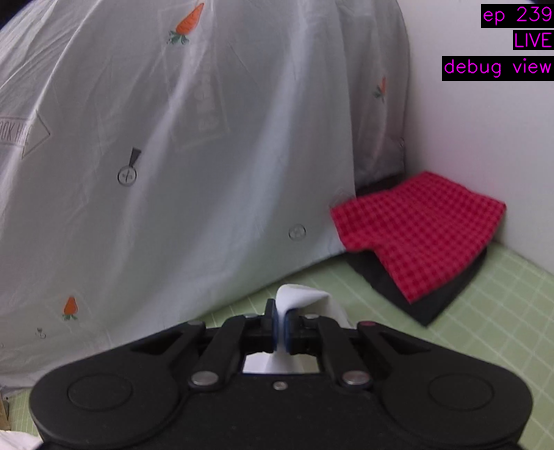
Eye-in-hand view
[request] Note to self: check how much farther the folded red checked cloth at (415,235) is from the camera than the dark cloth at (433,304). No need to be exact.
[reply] Approx. 7 cm.
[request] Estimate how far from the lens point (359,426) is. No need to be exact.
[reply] Approx. 4 cm.
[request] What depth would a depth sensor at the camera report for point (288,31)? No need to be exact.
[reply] Approx. 27 cm.
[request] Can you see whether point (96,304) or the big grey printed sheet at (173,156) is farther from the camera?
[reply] Point (96,304).
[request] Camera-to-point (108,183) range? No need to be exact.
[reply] Approx. 28 cm.
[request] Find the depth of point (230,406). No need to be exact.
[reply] Approx. 5 cm.
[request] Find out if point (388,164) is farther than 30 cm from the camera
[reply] Yes.
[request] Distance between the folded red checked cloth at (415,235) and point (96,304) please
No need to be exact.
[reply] Approx. 55 cm.
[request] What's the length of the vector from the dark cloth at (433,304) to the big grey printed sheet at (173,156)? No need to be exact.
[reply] Approx. 40 cm.
